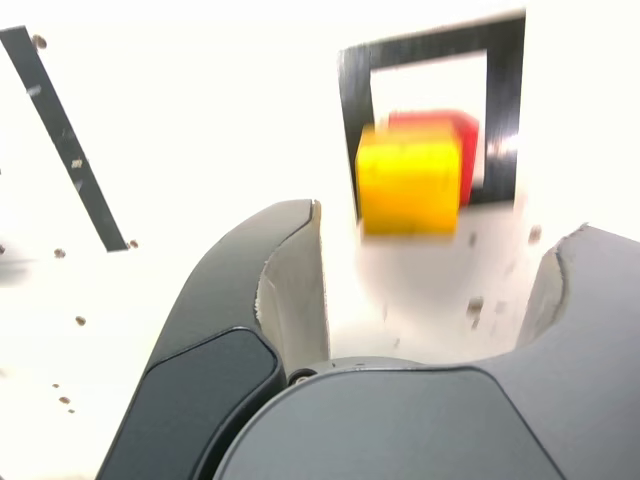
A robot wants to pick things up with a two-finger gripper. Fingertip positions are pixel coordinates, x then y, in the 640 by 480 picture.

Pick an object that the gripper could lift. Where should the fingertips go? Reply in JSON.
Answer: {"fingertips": [[337, 179], [472, 168]]}

